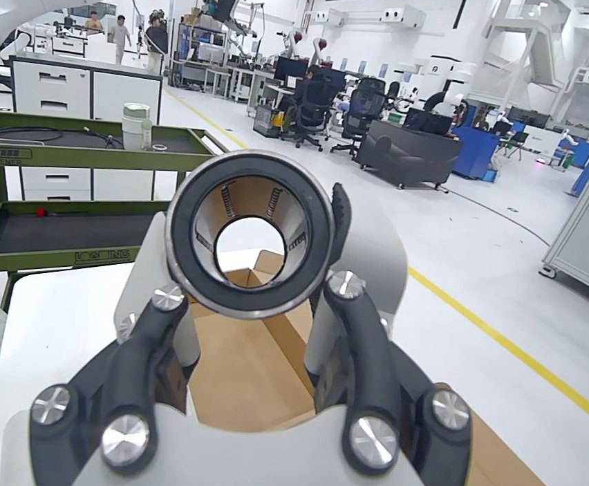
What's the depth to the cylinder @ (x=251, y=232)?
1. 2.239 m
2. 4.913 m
1
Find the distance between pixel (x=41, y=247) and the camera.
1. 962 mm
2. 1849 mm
1
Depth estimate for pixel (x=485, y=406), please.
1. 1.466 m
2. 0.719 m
1
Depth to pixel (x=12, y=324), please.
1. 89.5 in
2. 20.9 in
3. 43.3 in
2
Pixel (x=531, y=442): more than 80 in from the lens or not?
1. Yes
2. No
2
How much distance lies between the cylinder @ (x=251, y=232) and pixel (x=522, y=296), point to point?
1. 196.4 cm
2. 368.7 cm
1
